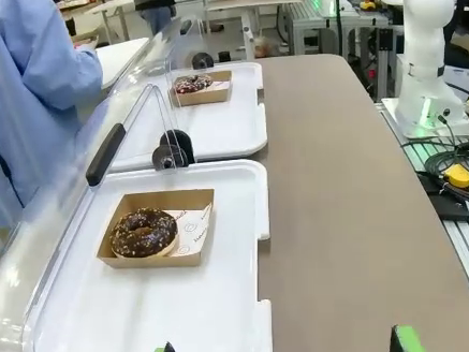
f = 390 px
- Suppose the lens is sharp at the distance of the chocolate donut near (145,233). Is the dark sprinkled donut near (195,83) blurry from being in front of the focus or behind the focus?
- behind the focus
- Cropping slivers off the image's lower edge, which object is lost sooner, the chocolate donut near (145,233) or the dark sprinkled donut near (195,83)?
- the chocolate donut
